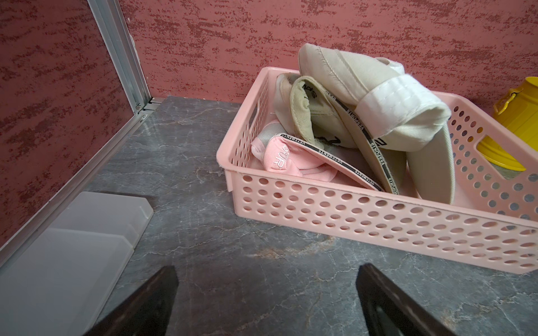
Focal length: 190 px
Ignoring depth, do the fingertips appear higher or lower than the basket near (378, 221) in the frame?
The fingertips are lower in the frame.
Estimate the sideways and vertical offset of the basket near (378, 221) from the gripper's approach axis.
Shift 107 mm right and 37 mm down.
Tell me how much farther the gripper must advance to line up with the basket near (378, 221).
Something like 77 mm.
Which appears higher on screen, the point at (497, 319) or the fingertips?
The fingertips are higher in the picture.
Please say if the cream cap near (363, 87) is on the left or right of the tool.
Easy: right.
